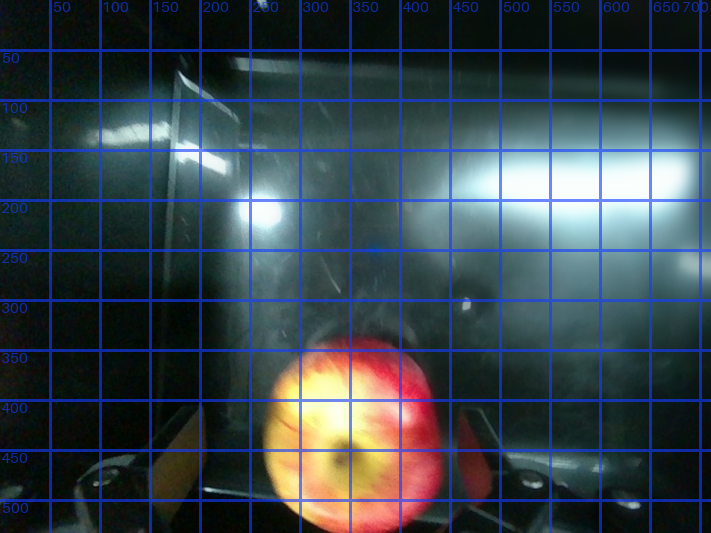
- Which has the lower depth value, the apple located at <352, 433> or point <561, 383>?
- the apple located at <352, 433>
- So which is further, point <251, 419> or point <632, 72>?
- point <251, 419>
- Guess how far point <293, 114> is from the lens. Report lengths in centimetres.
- 20.6 cm
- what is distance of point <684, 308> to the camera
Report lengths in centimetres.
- 19.7 cm
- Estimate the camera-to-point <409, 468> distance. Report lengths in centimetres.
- 14.5 cm
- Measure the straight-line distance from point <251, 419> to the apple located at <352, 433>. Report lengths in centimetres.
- 9.4 cm
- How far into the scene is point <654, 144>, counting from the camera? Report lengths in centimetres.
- 19.4 cm
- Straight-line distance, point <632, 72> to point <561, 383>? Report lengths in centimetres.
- 14.3 cm
